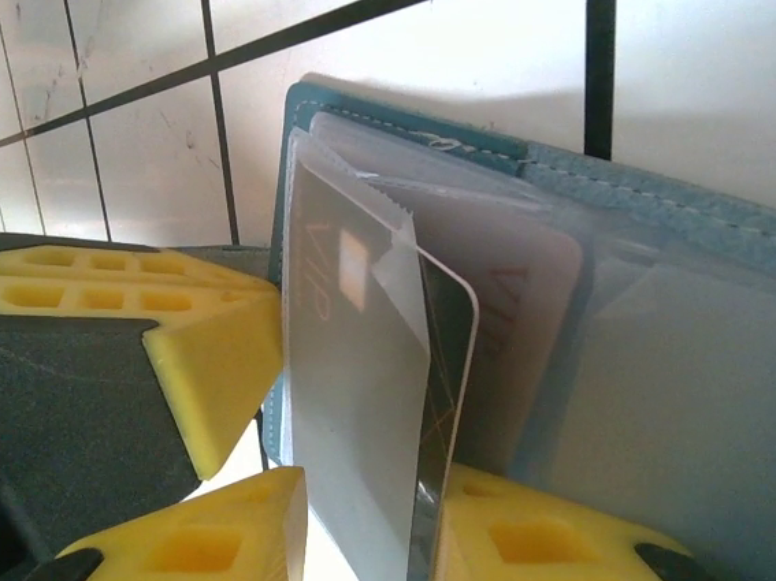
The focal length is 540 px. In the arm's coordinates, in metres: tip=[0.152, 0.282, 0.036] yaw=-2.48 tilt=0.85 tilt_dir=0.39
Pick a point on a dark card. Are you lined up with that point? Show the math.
Dark card: pixel (444, 383)
Where the gripper would land, going straight down: (381, 481)
Offset right in the picture ≈ 0.012 m
Offset up in the picture ≈ 0.022 m
Picture right, in the arm's axes = (cos(yaw), sin(yaw)) = (cos(-2.48), sin(-2.48)) = (-0.789, -0.614)
Picture up, in the arm's axes = (-sin(yaw), cos(yaw)) = (0.614, -0.789)
Move = offset right × picture right + offset up × picture up = 0.012 × (-0.789, -0.614) + 0.022 × (0.614, -0.789) = (0.004, -0.025) m
Target = tip + move = (0.152, 0.282) + (0.004, -0.025) = (0.156, 0.257) m
Length of the move = √(0.004² + (-0.025)²) = 0.025 m
Lined up (within 0.02 m)? 0.025 ≥ 0.02, so no
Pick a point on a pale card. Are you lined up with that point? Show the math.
Pale card: pixel (523, 328)
Where the gripper would land, going straight down: (381, 481)
Offset right in the picture ≈ 0.020 m
Offset up in the picture ≈ 0.031 m
Picture right, in the arm's axes = (cos(yaw), sin(yaw)) = (cos(-2.48), sin(-2.48)) = (-0.789, -0.614)
Picture up, in the arm's axes = (-sin(yaw), cos(yaw)) = (0.614, -0.789)
Move = offset right × picture right + offset up × picture up = 0.020 × (-0.789, -0.614) + 0.031 × (0.614, -0.789) = (0.003, -0.037) m
Target = tip + move = (0.152, 0.282) + (0.003, -0.037) = (0.155, 0.245) m
Length of the move = √(0.003² + (-0.037)²) = 0.037 m
Lined up (within 0.02 m)? 0.037 ≥ 0.02, so no
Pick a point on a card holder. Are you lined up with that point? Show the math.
Card holder: pixel (680, 219)
Where the gripper would land, going straight down: (381, 481)
Offset right in the picture ≈ 0.037 m
Offset up in the picture ≈ 0.048 m
Picture right, in the arm's axes = (cos(yaw), sin(yaw)) = (cos(-2.48), sin(-2.48)) = (-0.789, -0.614)
Picture up, in the arm's axes = (-sin(yaw), cos(yaw)) = (0.614, -0.789)
Move = offset right × picture right + offset up × picture up = 0.037 × (-0.789, -0.614) + 0.048 × (0.614, -0.789) = (0.000, -0.061) m
Target = tip + move = (0.152, 0.282) + (0.000, -0.061) = (0.152, 0.221) m
Length of the move = √(0.000² + (-0.061)²) = 0.061 m
Lined up (within 0.02 m)? 0.061 ≥ 0.02, so no
